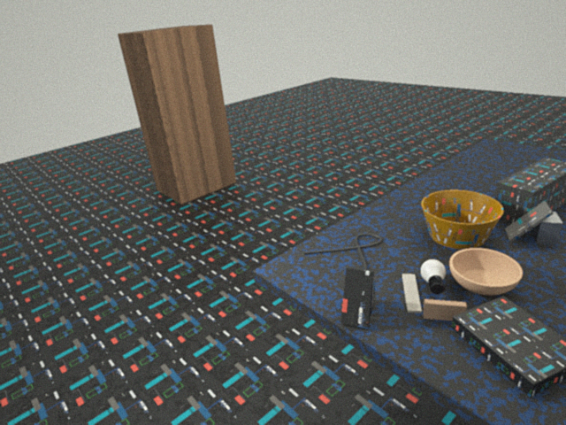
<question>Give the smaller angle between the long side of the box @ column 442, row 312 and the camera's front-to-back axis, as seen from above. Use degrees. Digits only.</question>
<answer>74</answer>
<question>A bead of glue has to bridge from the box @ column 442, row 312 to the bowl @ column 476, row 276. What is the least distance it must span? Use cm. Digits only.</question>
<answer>4.8</answer>
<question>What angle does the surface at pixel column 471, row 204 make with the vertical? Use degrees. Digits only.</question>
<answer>18</answer>
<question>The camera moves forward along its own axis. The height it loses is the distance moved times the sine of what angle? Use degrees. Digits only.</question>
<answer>27</answer>
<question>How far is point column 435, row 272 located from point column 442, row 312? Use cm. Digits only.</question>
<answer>9.1</answer>
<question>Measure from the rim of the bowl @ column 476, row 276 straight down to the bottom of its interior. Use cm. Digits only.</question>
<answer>3.5</answer>
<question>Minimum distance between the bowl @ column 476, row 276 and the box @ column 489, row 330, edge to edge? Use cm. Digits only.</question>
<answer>0.9</answer>
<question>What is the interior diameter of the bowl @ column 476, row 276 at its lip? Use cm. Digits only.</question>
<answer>11.3</answer>
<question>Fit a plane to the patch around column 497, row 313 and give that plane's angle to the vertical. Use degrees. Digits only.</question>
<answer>90</answer>
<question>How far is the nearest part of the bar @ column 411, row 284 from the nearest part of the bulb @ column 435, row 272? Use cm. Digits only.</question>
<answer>1.4</answer>
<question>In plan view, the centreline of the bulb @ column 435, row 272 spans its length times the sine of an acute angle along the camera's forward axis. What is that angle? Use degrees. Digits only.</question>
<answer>80</answer>
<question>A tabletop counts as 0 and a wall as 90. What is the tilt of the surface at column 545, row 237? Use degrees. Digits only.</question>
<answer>90</answer>
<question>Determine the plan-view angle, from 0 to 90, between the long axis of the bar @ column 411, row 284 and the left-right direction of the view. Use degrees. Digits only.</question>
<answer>80</answer>
